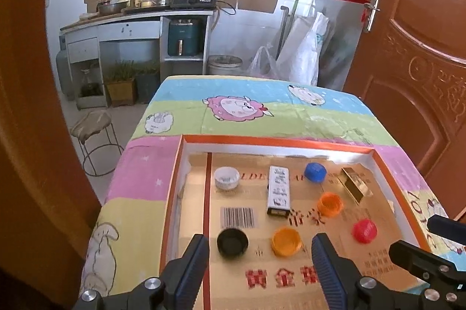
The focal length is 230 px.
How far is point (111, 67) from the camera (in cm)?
138.2
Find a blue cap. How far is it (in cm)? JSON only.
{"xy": [314, 172], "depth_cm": 30.1}
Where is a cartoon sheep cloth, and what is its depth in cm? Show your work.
Position in the image: (227, 108)
Endpoints: (209, 108), (268, 110)
Apparent size = √((268 − 209)² + (110 − 108)²) = 59 px
True size ≈ 11.3 cm
Depth = focal length × true size ÷ apparent size = 230 × 11.3 ÷ 59 = 44.1 cm
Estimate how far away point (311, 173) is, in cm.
30.3
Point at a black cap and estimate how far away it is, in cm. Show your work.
Position in the image: (231, 240)
Endpoints: (217, 242), (248, 242)
Apparent size = 248 − 217 = 31 px
True size ≈ 2.9 cm
Depth = focal length × true size ÷ apparent size = 230 × 2.9 ÷ 31 = 21.5 cm
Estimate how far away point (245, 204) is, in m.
0.255
